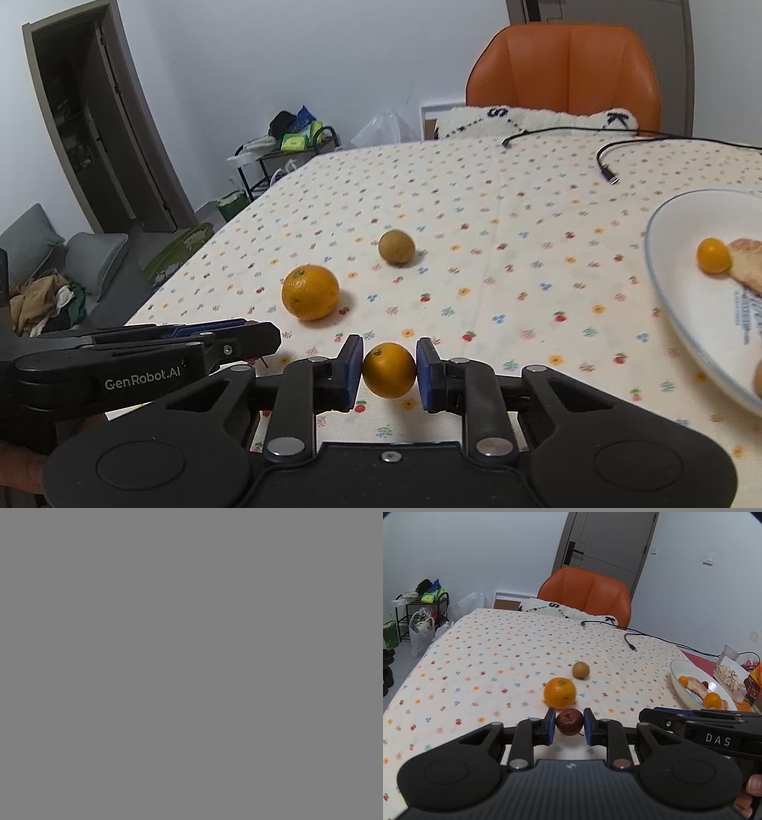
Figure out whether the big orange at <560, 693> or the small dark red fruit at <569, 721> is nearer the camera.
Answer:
the small dark red fruit
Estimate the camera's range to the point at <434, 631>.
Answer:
around 116.4cm
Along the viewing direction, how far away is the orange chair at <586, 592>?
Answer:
around 87.0cm
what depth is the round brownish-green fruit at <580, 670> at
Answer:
around 26.6cm
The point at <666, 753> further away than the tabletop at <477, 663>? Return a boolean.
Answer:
false
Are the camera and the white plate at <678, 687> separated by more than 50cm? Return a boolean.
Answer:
false
